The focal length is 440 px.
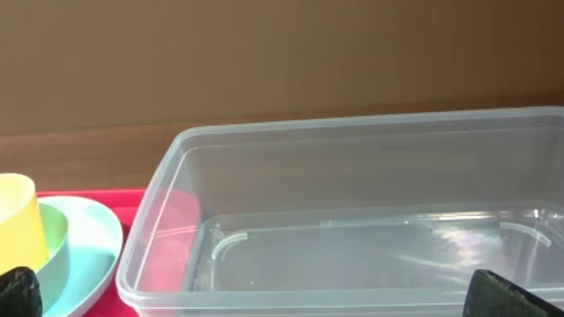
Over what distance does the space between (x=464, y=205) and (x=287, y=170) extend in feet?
0.501

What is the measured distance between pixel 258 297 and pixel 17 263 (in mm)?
192

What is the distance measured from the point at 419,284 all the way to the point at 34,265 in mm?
275

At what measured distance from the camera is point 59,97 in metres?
0.597

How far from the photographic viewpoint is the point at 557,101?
1.949ft

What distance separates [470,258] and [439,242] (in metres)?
0.026

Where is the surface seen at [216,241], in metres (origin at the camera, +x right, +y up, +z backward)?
(-0.057, -0.070, -0.383)

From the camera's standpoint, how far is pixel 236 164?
14.27 inches

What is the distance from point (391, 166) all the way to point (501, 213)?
0.104 meters

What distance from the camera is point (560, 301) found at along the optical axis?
19.9cm

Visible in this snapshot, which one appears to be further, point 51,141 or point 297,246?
point 51,141

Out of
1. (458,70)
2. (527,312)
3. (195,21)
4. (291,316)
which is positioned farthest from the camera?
(458,70)

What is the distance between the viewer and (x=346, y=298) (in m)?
0.203

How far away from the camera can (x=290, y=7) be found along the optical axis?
0.549 meters

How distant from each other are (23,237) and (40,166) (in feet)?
0.903

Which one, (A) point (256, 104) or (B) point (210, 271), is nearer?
(B) point (210, 271)

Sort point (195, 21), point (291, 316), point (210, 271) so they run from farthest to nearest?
point (195, 21)
point (210, 271)
point (291, 316)

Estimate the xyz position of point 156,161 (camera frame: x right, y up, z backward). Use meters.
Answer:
(-0.151, -0.004, -0.524)

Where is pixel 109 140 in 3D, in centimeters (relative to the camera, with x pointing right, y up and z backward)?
(-23.3, 2.5, -58.4)

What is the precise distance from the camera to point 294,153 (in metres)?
0.358

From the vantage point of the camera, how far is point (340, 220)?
1.293ft

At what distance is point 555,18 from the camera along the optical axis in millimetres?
570

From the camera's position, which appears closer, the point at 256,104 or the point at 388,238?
the point at 388,238
